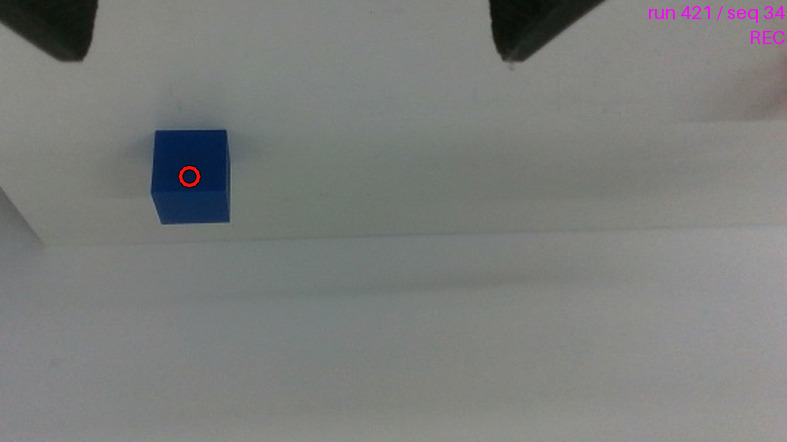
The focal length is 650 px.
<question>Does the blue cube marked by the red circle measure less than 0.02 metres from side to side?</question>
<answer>no</answer>
